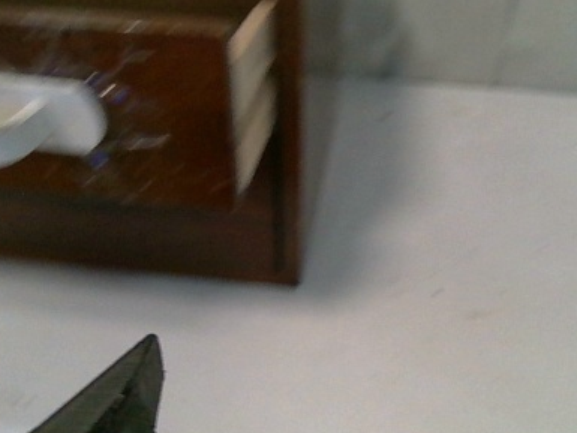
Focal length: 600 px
the spot at x=39, y=57 camera range: 234 mm
depth separation the spot at x=230, y=183 to the spot at x=301, y=295: 140 mm
the spot at x=23, y=354 distance from lens: 353 mm
closer: the spot at x=53, y=388 or the spot at x=173, y=197: the spot at x=173, y=197
distance from camera to the spot at x=334, y=261: 425 mm
the spot at x=53, y=388 to the spot at x=301, y=295 dist: 158 mm
